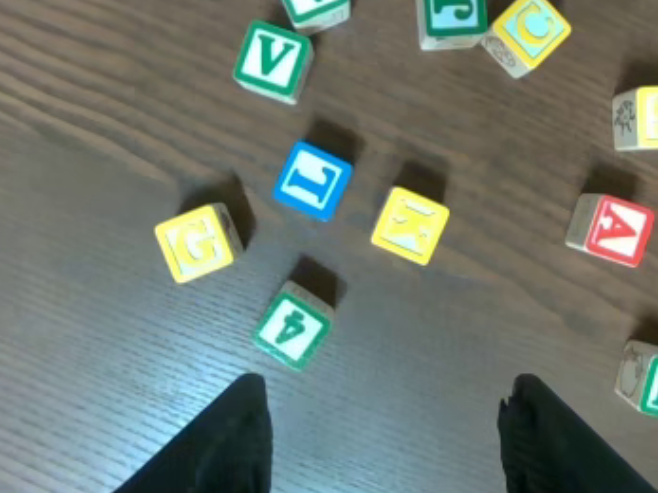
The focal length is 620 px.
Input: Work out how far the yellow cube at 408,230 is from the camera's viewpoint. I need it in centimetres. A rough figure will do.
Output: 30
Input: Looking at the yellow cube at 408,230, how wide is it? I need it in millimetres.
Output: 30
